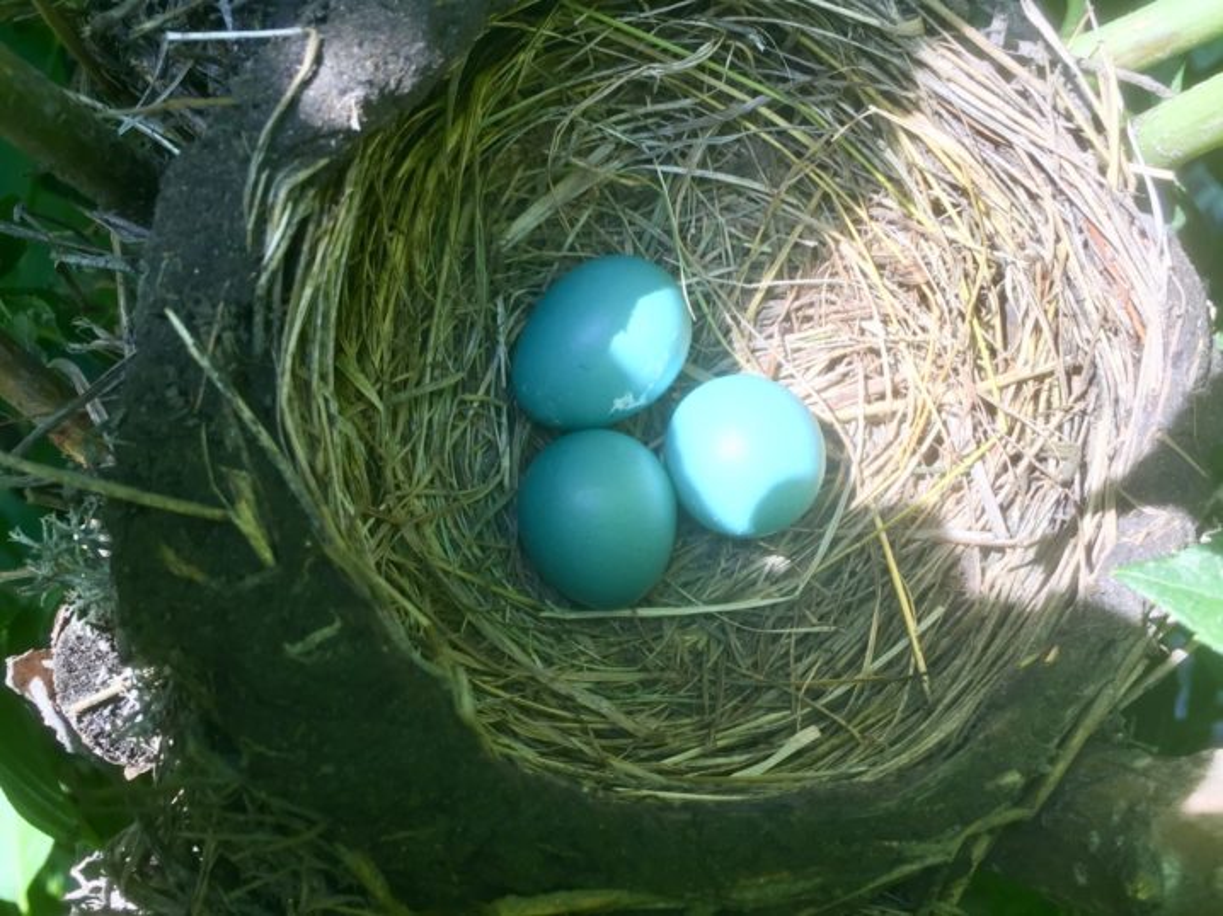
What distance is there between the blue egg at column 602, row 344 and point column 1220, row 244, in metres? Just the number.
0.089
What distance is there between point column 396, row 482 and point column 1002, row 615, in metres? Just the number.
0.083
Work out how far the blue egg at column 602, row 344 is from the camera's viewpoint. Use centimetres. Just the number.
26.5
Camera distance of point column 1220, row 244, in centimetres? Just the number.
27.6
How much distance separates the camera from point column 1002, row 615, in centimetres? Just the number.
26.2
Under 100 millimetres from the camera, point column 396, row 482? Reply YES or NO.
NO
